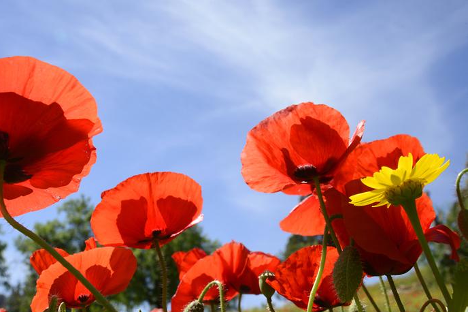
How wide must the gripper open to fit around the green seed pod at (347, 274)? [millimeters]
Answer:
12 mm
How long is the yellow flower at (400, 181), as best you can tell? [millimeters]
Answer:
41 mm
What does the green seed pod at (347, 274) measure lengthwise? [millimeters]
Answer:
22 mm
